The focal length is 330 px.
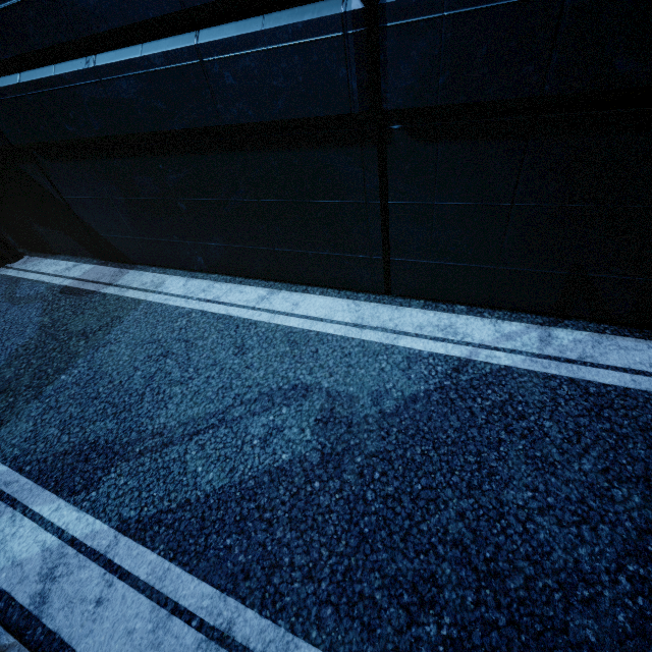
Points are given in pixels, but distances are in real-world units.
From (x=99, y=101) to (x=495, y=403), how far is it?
5.70 m

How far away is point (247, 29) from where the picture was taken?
2871 mm

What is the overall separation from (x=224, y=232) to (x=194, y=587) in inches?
169

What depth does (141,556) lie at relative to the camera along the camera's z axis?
280cm

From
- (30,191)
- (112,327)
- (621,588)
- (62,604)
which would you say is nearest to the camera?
(621,588)

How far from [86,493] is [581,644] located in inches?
166

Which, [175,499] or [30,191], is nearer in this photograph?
[175,499]

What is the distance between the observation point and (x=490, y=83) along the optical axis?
2.49 metres

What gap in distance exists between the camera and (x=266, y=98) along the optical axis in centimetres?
319

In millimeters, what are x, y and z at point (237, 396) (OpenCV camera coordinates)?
(-1040, 836, 3848)

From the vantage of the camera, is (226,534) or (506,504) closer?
(506,504)

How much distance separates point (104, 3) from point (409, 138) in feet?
10.6

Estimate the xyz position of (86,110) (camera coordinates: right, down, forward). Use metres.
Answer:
(-3.03, -2.72, 4.12)

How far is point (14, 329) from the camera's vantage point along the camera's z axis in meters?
5.66

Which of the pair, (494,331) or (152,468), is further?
(494,331)

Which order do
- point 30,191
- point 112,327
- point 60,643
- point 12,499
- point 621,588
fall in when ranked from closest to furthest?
point 621,588, point 60,643, point 12,499, point 112,327, point 30,191

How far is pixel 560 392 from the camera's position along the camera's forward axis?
3.24 meters

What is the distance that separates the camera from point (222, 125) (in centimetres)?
358

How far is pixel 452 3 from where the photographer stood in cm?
228

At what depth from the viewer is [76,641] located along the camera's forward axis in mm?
2486

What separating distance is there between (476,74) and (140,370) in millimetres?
4864

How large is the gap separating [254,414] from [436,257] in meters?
2.82

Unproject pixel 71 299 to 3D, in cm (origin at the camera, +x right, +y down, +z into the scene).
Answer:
(-474, -50, 608)
